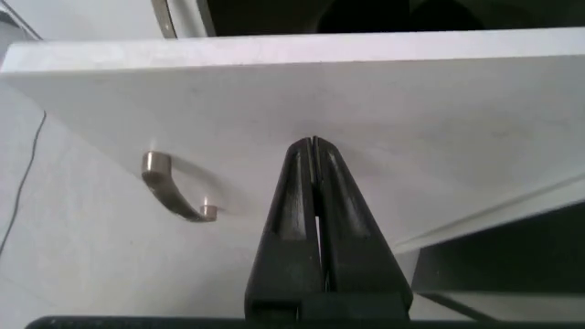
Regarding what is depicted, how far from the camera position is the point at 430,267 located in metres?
0.74

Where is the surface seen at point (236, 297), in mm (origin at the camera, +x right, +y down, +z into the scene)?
(-156, 385, 853)

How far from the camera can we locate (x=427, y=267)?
0.76 m

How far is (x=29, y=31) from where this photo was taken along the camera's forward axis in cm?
87.2

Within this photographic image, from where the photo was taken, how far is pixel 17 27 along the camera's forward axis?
0.90 metres

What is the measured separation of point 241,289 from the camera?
85.7 cm

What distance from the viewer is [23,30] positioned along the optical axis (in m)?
0.89

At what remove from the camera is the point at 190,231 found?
0.94m

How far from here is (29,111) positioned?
119.1 centimetres

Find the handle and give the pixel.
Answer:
(175,193)
